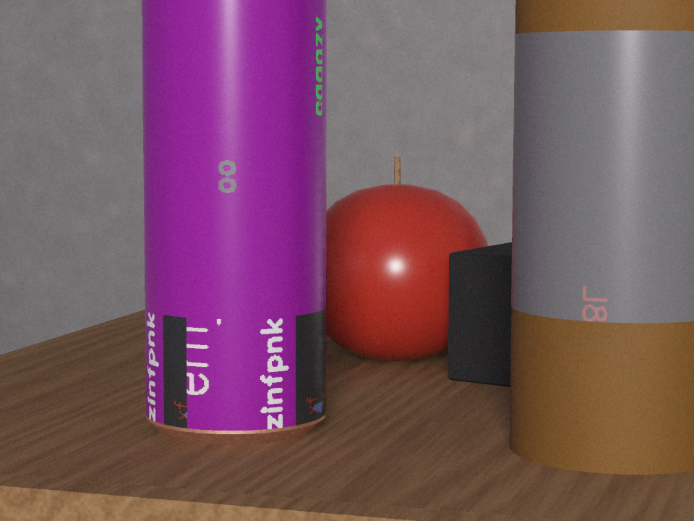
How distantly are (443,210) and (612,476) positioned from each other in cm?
17.6

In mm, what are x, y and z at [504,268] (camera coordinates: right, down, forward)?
(53, 3, 539)

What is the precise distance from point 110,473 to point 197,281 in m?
0.060

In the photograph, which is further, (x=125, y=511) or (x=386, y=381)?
(x=386, y=381)

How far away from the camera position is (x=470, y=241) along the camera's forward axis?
57.4 centimetres

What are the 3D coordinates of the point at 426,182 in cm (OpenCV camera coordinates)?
(17.6, -17.1, 352.7)

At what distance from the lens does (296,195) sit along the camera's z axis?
44.9cm

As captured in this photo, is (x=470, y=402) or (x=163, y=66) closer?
(x=163, y=66)

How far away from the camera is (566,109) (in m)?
0.416

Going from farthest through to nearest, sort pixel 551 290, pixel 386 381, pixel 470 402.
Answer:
pixel 386 381
pixel 470 402
pixel 551 290

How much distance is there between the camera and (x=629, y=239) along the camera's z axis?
413mm

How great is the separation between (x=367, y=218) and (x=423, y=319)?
0.134 ft

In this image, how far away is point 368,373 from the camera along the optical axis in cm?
56.7

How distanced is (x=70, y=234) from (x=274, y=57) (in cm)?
343.7

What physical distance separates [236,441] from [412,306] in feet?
0.420

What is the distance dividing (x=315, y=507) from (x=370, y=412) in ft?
0.382

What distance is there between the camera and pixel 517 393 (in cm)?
43.9

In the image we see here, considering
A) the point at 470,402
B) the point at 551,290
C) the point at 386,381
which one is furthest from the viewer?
the point at 386,381

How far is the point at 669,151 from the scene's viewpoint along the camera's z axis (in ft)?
1.349

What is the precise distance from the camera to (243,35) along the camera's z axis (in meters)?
0.437

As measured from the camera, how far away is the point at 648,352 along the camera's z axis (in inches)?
16.39

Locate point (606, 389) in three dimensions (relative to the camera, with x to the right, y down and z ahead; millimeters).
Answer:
(68, 34, 418)

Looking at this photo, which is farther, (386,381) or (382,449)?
(386,381)
